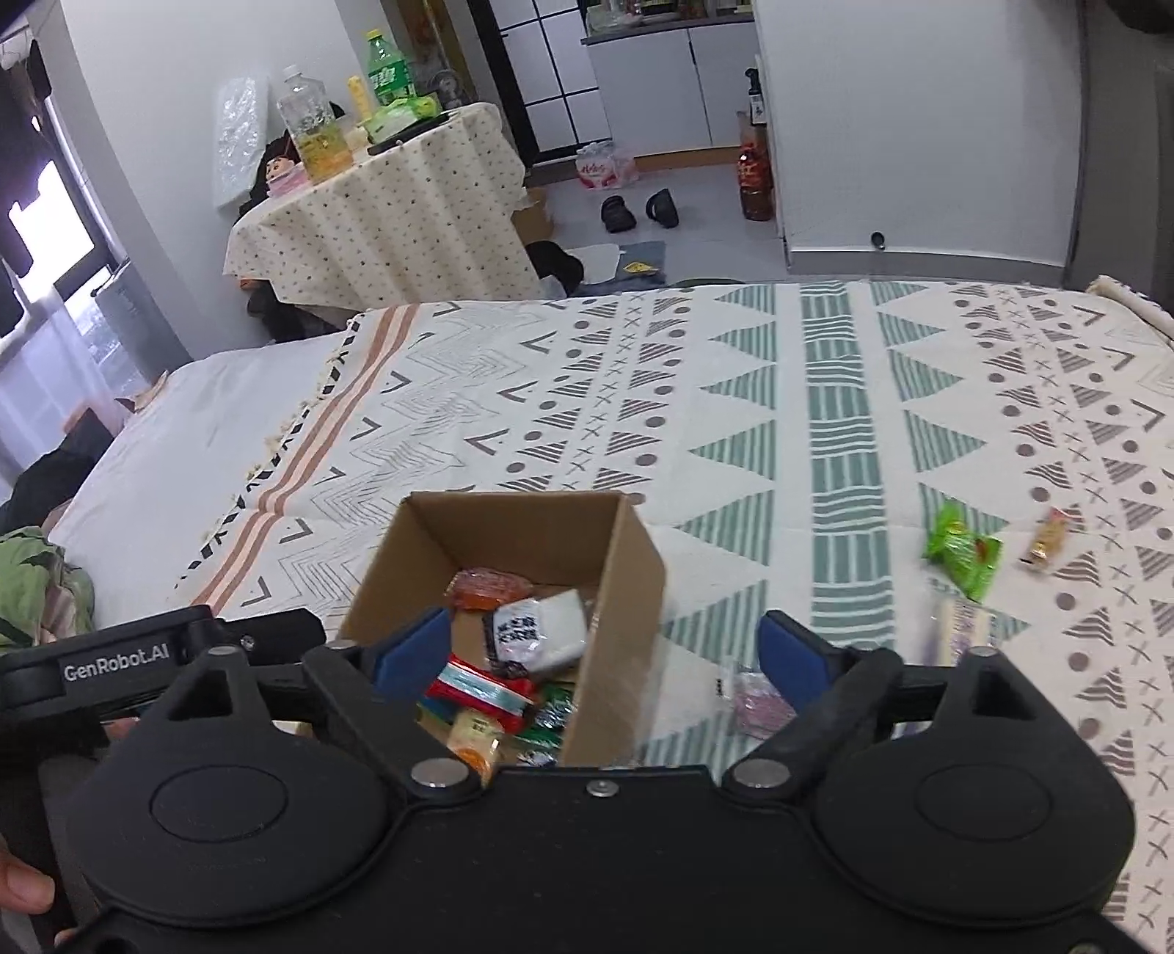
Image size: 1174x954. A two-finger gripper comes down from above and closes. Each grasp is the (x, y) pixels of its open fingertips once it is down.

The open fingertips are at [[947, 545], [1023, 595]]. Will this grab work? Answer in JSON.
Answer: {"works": false, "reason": "finger_hits_object"}

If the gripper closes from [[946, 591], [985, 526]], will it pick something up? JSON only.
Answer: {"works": true}

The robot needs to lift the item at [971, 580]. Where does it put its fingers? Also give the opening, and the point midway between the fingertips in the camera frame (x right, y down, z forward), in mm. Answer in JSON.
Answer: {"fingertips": [[913, 527], [1013, 573]], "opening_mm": 81, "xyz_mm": [240, 45, 305]}

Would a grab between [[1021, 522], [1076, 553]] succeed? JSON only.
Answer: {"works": true}

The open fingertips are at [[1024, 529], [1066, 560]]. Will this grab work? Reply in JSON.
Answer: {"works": true}

